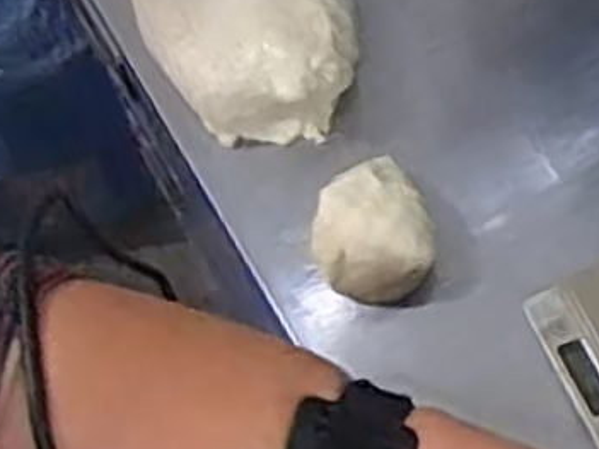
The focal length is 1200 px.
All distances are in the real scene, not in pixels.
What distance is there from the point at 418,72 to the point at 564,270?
0.730 ft

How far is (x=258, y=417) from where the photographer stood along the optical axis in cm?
35.1

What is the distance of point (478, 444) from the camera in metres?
0.35

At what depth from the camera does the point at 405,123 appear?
2.640ft

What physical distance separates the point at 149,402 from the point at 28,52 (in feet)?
3.35

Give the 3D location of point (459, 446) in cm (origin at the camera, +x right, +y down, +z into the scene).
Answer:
(4.7, 6.5, 35.2)

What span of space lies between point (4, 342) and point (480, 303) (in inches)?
13.51

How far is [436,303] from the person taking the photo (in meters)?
0.66

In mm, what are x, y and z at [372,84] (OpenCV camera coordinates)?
(51, -98, 831)

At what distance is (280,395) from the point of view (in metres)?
0.36

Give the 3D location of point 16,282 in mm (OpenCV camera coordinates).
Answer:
(-84, 17, 366)

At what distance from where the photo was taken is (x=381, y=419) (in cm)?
35.2

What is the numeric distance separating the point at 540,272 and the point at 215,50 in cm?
22.5

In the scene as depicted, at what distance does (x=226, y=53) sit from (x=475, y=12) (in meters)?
0.20

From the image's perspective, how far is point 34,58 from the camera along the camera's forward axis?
1315 mm

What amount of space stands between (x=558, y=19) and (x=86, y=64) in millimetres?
677

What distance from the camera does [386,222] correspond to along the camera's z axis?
0.64 meters

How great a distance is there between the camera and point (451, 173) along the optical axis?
759mm
